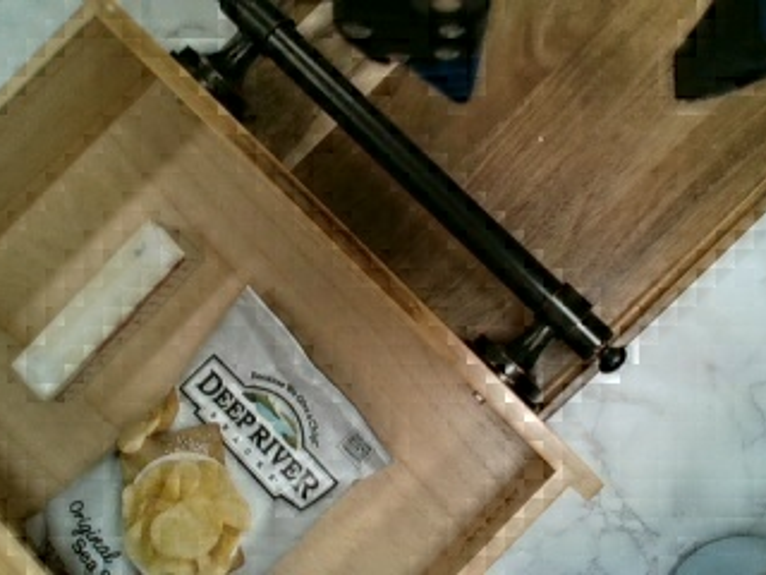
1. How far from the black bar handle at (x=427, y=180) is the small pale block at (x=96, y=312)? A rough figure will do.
205 millimeters or so.
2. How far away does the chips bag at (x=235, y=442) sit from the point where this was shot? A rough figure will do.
411 millimeters.
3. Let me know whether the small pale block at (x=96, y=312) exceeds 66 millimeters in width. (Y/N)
N
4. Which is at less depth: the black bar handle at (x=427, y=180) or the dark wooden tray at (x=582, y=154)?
Going with the black bar handle.
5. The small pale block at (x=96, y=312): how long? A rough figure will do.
Around 116 millimeters long.
